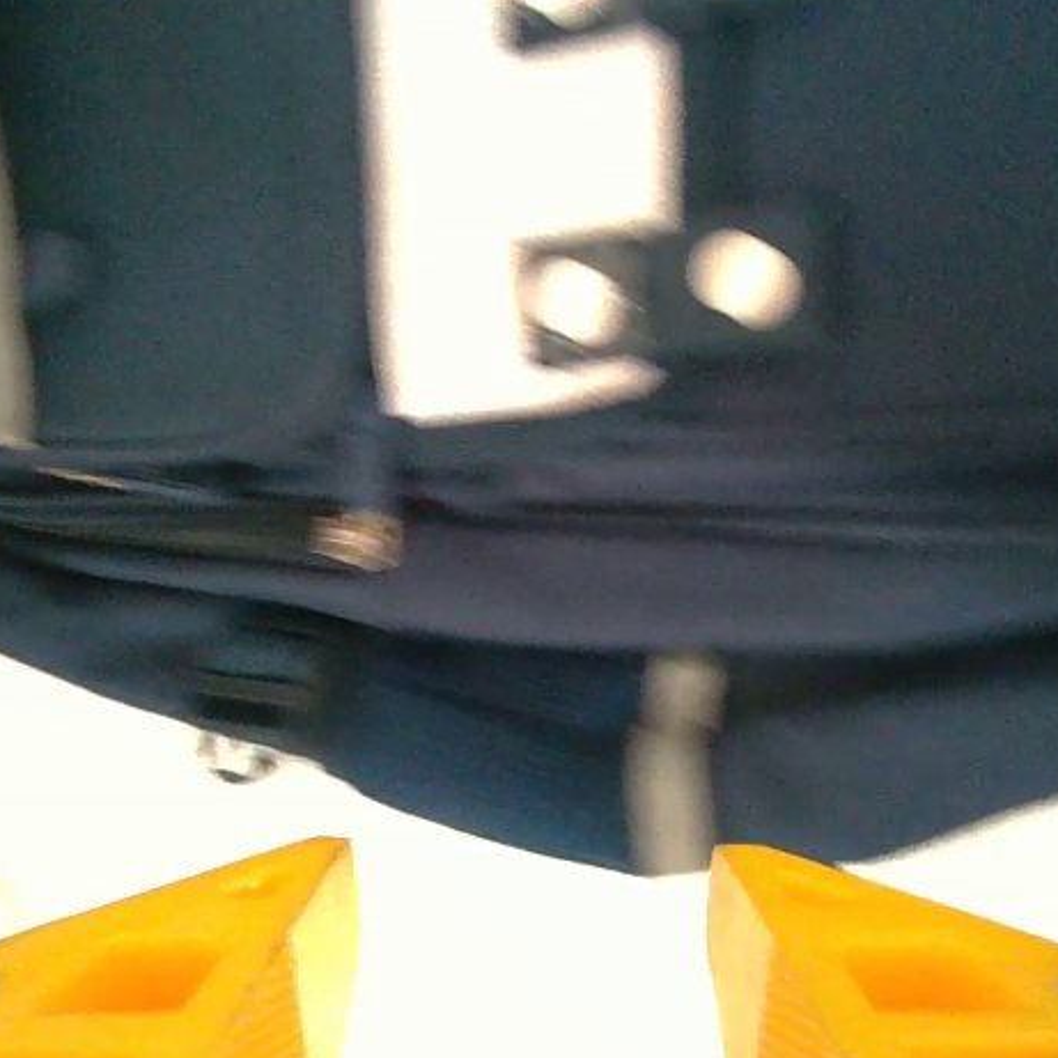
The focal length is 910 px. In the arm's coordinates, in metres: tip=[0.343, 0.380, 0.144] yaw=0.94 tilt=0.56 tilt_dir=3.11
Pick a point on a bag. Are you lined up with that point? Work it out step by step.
Bag: at (988, 324)
Spot straight below the gripper: (684, 719)
Error right in the picture ≈ 0.053 m
Error up in the picture ≈ 0.072 m
Picture right, in the arm's axes = (cos(yaw), sin(yaw)) = (cos(0.94), sin(0.94)) = (0.590, 0.808)
Picture up, in the arm's axes = (-sin(yaw), cos(yaw)) = (-0.808, 0.590)
Move = error right × picture right + error up × picture up = 0.053 × (0.590, 0.808) + 0.072 × (-0.808, 0.590) = (-0.027, 0.085) m
New position = tip + move = (0.343, 0.380) + (-0.027, 0.085) = (0.316, 0.465) m
Distance to move = √((-0.027)² + 0.085²) = 0.089 m
Lined up (within 0.02 m)? 0.089 ≥ 0.02, so no
